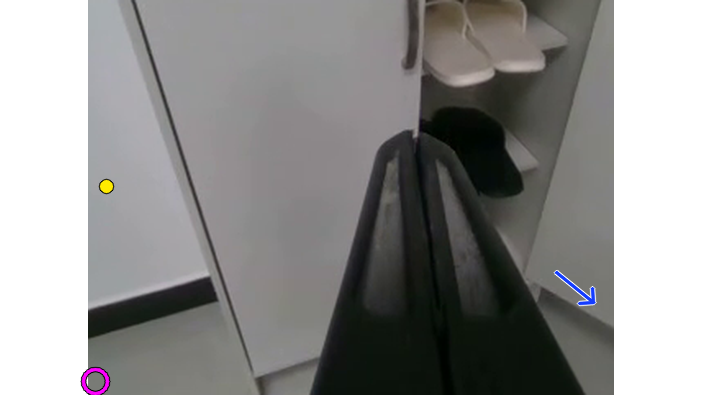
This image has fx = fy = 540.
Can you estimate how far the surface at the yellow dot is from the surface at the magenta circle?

38.0 cm

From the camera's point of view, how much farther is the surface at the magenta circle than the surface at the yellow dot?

13.6 cm

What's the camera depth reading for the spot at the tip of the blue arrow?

86.4 cm

